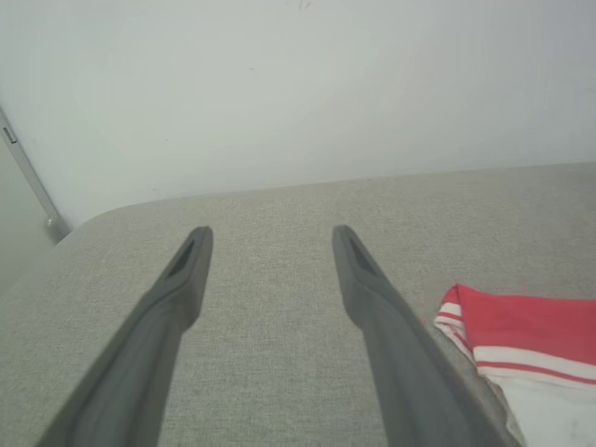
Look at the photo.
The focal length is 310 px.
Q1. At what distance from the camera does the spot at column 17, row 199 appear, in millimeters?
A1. roughly 647 millimeters

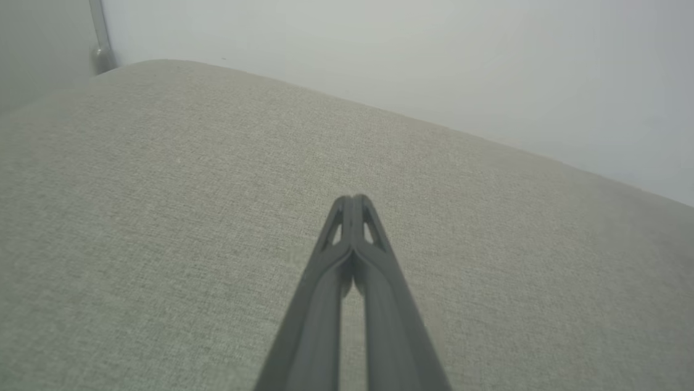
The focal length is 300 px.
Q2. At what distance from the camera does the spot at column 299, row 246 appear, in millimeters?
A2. roughly 223 millimeters

